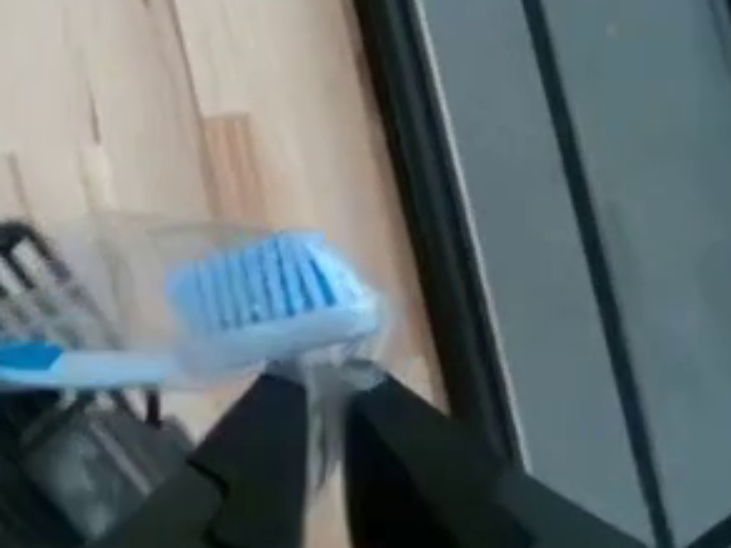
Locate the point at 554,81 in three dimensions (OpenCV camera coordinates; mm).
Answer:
(431, -452, 1970)

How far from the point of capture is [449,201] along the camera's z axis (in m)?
0.38

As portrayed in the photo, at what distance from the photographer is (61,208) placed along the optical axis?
27.1 centimetres

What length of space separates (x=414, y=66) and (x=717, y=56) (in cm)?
241.5

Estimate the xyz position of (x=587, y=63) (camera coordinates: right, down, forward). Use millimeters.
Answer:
(529, -515, 2067)

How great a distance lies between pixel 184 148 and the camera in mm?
306

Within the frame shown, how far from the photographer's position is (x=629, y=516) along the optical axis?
1.92m

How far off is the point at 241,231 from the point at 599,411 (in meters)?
1.71

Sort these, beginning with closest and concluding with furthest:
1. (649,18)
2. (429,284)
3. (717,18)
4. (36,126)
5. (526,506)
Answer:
(526,506) < (36,126) < (429,284) < (649,18) < (717,18)

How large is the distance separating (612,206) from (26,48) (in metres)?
1.92

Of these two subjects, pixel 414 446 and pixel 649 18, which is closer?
pixel 414 446

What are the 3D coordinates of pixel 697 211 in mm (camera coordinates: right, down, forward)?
(870, -169, 2312)

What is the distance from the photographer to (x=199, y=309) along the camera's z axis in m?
0.11

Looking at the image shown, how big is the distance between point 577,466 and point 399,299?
156.2cm

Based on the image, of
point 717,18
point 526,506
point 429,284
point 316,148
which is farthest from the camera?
point 717,18

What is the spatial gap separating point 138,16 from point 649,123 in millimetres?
2099

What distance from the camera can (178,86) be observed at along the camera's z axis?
1.011 feet

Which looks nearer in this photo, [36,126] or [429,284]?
[36,126]

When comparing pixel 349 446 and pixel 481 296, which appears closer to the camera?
pixel 349 446

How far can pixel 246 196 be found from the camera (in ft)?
1.06

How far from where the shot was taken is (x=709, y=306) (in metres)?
2.28

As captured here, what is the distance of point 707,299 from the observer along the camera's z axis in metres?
2.28

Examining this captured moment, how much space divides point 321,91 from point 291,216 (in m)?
0.06
